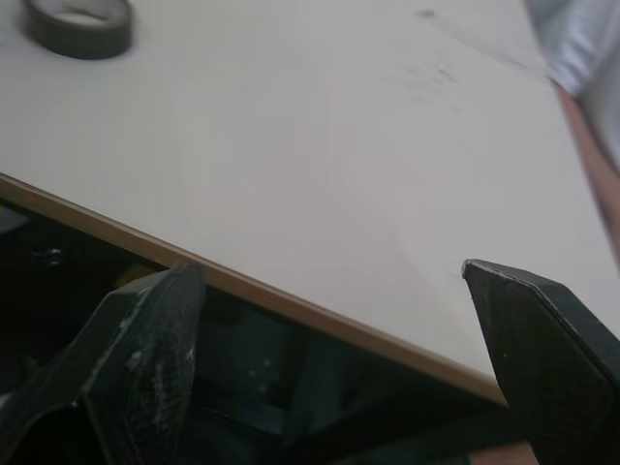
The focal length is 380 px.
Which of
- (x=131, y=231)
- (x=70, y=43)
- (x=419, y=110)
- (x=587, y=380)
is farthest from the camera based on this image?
(x=419, y=110)

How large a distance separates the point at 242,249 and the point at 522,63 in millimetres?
390

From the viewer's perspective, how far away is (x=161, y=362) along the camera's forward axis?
6.9 centimetres

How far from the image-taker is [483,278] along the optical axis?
92 mm

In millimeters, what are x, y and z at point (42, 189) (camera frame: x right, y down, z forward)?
(-106, -17, 150)

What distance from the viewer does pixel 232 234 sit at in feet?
0.541

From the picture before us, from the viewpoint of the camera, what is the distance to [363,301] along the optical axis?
16.5 centimetres

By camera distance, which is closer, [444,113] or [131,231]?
[131,231]

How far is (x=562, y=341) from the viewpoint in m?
0.063

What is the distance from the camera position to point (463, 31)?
1.291 ft

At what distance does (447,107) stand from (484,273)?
23.1cm

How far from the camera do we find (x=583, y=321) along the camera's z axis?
0.208 ft

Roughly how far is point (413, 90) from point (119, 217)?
227 millimetres

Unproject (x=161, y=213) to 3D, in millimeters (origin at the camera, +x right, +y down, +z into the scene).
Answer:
(-62, -8, 160)

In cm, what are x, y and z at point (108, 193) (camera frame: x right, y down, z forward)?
(-8.3, -1.6, 15.7)

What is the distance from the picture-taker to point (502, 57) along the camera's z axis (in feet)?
1.268

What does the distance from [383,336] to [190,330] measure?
9.5 cm

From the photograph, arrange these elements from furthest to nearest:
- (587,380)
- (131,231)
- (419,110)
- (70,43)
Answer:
(419,110) → (70,43) → (131,231) → (587,380)

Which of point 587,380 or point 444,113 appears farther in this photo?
point 444,113

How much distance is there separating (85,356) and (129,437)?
0.014 m

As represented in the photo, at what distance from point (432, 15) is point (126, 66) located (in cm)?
32.4

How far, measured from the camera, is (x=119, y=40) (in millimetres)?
201

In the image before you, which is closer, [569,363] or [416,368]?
[569,363]
